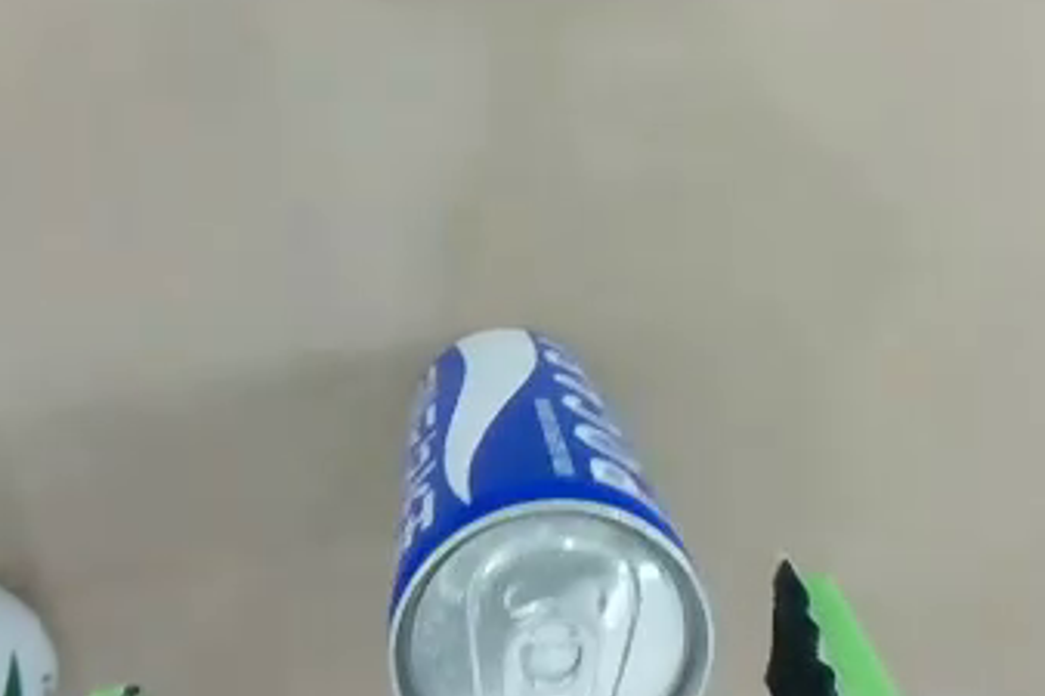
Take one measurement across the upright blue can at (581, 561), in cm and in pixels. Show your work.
True size ≈ 4.7 cm
Opposite edges: (397, 561), (690, 561)
Size in the image = 690 - 397 = 293 px
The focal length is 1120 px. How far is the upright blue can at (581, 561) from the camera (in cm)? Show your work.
Depth = focal length * true size / size in the image = 1120 * 4.7 / 293 = 18.0 cm
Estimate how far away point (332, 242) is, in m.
0.289
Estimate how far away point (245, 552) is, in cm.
31.1
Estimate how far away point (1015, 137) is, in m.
0.274
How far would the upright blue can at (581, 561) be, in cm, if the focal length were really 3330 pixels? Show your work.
Depth = focal length * true size / size in the image = 3330 * 4.7 / 293 = 53.4 cm
